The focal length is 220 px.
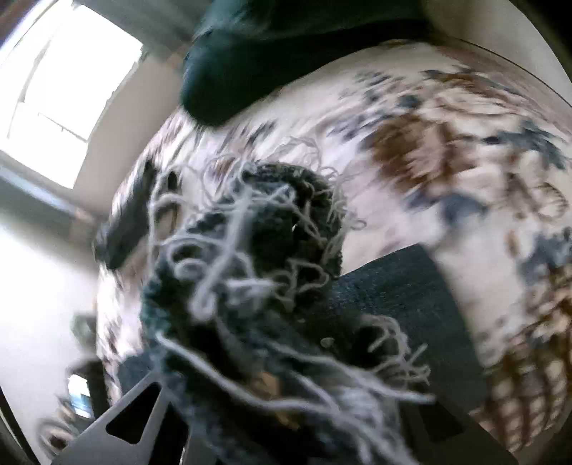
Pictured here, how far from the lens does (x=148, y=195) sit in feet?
1.501

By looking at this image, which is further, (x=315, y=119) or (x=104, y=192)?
(x=104, y=192)

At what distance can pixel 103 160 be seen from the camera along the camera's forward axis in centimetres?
132.0

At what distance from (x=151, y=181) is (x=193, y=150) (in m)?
0.140

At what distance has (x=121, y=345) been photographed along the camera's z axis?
0.417 meters

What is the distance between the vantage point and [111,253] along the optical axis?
1.566 ft

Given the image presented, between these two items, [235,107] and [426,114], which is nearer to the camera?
[426,114]

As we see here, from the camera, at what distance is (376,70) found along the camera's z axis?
0.887ft

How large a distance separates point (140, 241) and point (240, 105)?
1.440ft

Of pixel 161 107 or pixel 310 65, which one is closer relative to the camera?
pixel 310 65

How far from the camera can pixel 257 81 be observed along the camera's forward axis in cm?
42.8

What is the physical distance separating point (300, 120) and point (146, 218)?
1.405ft

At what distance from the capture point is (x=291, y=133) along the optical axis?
314 mm

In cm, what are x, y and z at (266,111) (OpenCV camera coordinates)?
(-3.4, -26.7, 38.7)

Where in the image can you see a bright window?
[72, 79]

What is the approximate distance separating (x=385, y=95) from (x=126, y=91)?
69.51 inches

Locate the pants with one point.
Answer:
(250,250)

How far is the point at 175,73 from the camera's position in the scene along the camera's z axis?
42.73 inches

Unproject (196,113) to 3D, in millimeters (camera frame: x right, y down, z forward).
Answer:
(-238, -357, 497)
